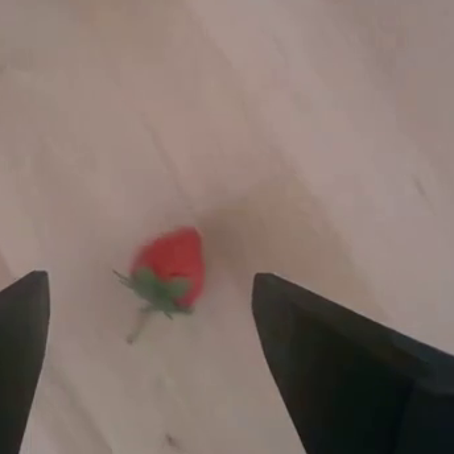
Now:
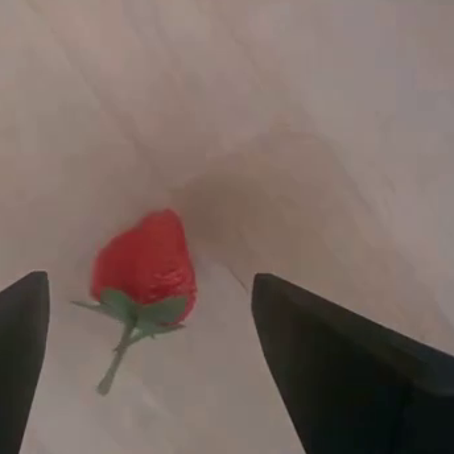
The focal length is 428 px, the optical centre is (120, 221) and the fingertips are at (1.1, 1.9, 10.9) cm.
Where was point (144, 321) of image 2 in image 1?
[163, 299]
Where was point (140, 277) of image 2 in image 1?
[164, 266]
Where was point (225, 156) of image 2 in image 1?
[237, 193]
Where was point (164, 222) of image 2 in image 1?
[187, 234]
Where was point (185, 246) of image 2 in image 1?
[199, 247]
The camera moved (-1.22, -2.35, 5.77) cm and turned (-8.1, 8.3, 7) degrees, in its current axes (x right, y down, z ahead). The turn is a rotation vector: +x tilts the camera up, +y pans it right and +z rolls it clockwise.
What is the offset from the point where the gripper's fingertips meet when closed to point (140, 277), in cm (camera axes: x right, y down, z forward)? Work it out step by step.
Match in image 1: (164, 266)
Lens distortion: small
With the camera's turn undone = (164, 266) rotated by (8.1, -8.3, -7) degrees = (103, 203)
Shift in y = 203 - 277 = -74 px
Pixels from centre = 203 - 221 = -18 px
Depth = (focal length · move down - pixels from centre · move ahead) / shift = (428 · (-2.35) - (-18) · 5.77) / (-74) = (-1005.8 - (-103.86)) / (-74) = -901.94 / (-74) = 12.2 cm
Right of the camera = (x - centre x) · depth / focal length = (140 - 120) · 12.2 / 428 = 0.6 cm
Down from the camera = (y - centre y) · depth / focal length = (277 - 221) · 12.2 / 428 = 1.6 cm
From the fingertips = (right, down, depth) - fingertips = (0.6, 1.6, 12.2) - (1.1, 1.9, 10.9) = (-0.5, -0.3, 1.3) cm
Would closing now pinch that exact spot? maybe
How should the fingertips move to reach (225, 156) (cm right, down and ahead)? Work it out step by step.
Match in image 1: (237, 193)
Lens distortion: small
With the camera's turn undone = (237, 193) rotated by (8.1, -8.3, -7) degrees = (166, 123)
Shift in x = 166 - 225 = -59 px
Pixels from centre = 166 - 120 = 46 px
Depth = (focal length · move right - pixels from centre · move ahead) / shift = (428 · (-1.22) - 46 · 5.77) / (-59) = (-522.16 - 265.42) / (-59) = -787.58 / (-59) = 13.3 cm
Right of the camera = (x - centre x) · depth / focal length = (225 - 120) · 13.3 / 428 = 3.3 cm
Down from the camera = (y - centre y) · depth / focal length = (156 - 221) · 13.3 / 428 = -2.0 cm
From the fingertips = (right, down, depth) - fingertips = (3.3, -2.0, 13.3) - (1.1, 1.9, 10.9) = (2.2, -3.9, 2.4) cm
Would closing now pinch that exact spot? no
